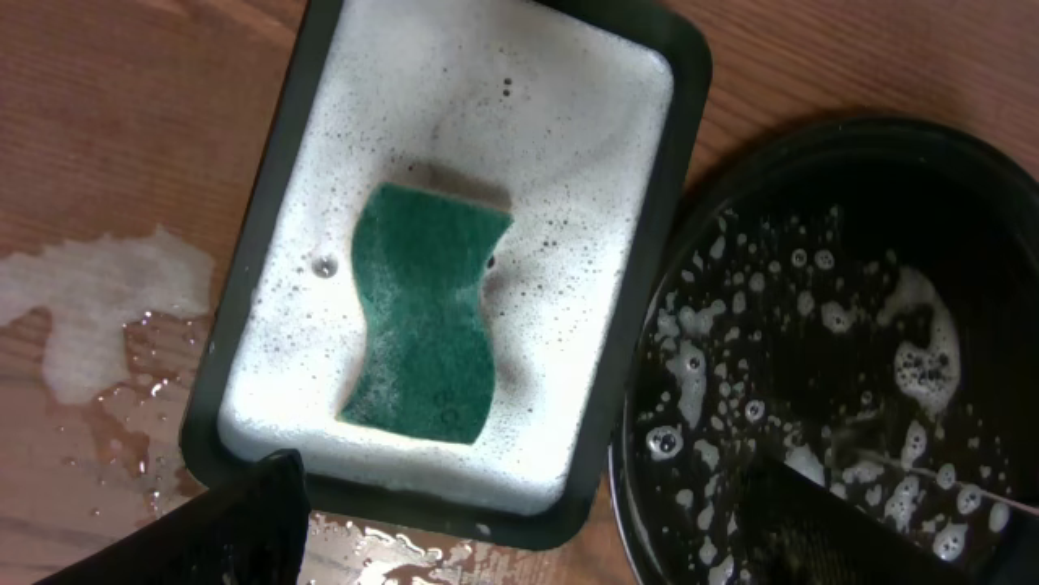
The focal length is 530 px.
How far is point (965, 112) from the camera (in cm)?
34.7
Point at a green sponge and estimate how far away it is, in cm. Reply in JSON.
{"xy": [427, 236], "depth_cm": 25.4}
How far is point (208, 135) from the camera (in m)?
0.25
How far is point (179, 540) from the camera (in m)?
0.06
